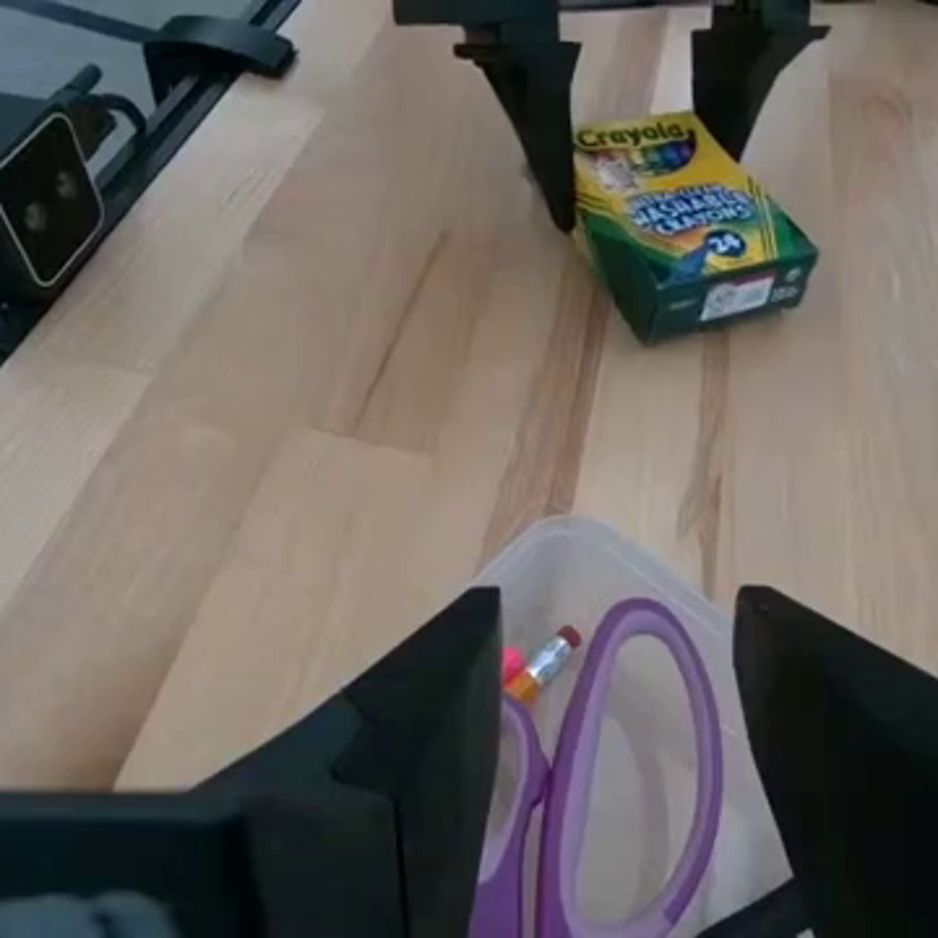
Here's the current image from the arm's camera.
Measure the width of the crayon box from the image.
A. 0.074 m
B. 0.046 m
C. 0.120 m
A
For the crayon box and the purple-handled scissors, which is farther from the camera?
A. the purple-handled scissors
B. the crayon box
B
